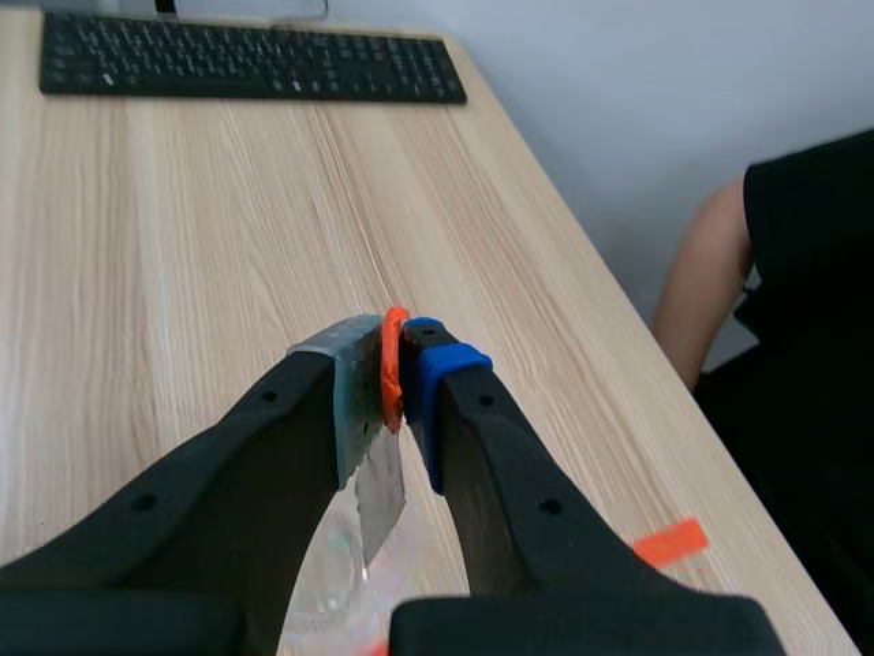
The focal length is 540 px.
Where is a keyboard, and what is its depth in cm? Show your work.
Position in the image: (101, 55)
Opposite edges: (43, 52), (453, 64)
Size in the image = √((453 - 43)² + (64 - 52)²) = 410 px
True size ≈ 40.7 cm
Depth = focal length · true size / size in the image = 540 · 40.7 / 410 = 53.6 cm
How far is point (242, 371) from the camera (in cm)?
36.7
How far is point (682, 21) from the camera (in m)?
0.599
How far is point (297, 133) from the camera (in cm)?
52.0
